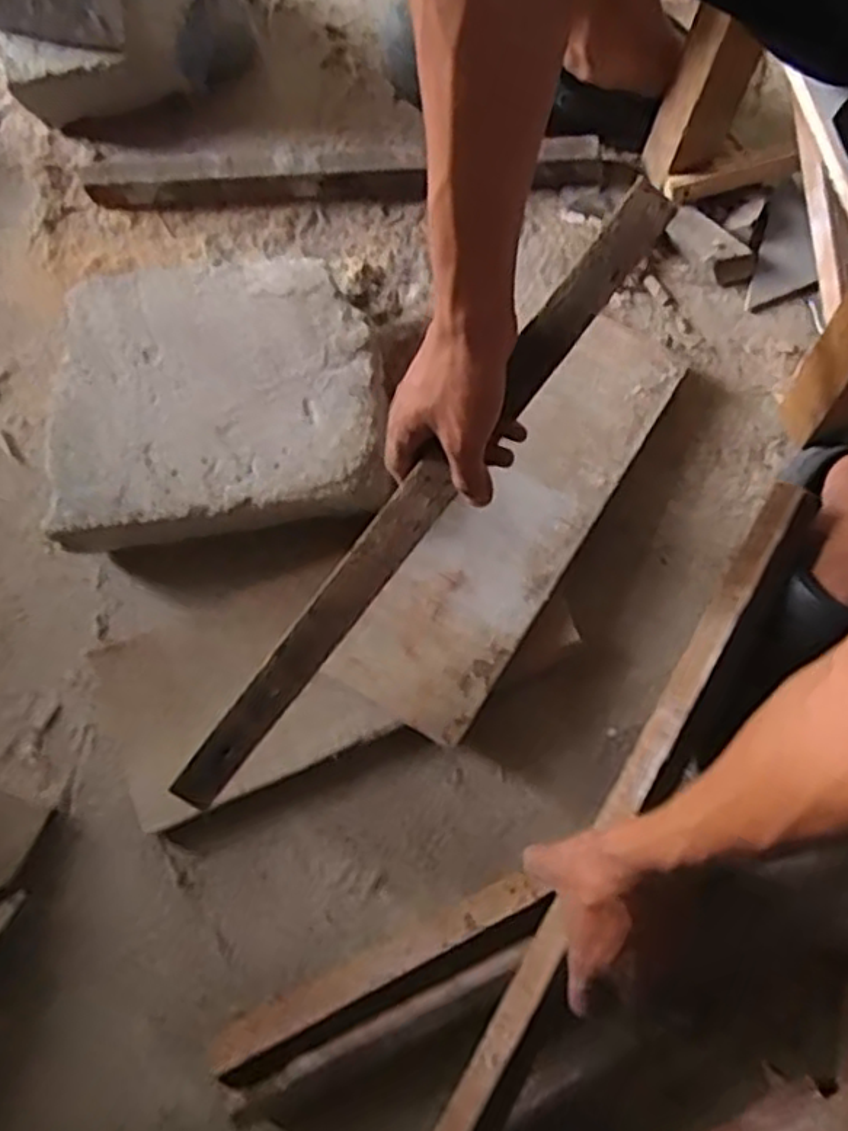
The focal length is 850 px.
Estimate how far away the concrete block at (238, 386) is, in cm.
67.1
